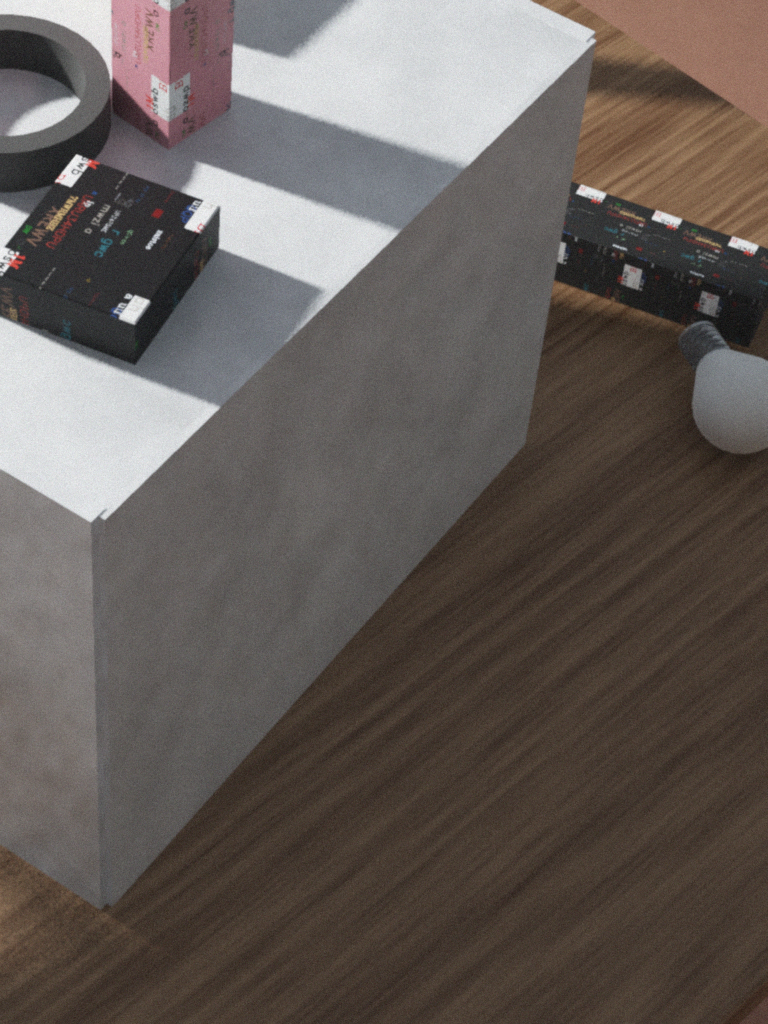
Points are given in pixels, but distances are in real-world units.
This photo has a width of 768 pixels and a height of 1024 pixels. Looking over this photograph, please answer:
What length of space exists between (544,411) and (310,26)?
1.129 feet

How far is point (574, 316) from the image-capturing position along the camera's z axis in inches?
60.93

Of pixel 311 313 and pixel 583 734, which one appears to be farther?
pixel 583 734

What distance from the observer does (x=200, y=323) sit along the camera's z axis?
43.09 inches

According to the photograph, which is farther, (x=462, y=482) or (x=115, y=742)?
(x=462, y=482)

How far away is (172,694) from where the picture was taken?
1179 millimetres

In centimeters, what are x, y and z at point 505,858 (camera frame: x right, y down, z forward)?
(6.3, 18.0, 128.6)

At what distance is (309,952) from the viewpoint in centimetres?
124.2

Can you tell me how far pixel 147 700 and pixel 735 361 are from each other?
470 mm

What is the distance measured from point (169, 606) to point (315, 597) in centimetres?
17.6

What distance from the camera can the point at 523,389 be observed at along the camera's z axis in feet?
4.660

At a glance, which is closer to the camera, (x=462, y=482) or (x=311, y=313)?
(x=311, y=313)

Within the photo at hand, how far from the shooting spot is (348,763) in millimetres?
1317

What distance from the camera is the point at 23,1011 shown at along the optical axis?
1209mm

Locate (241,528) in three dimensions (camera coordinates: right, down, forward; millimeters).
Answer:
(-66, 8, 1152)

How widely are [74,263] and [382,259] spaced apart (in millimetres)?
149

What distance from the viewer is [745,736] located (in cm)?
134.8
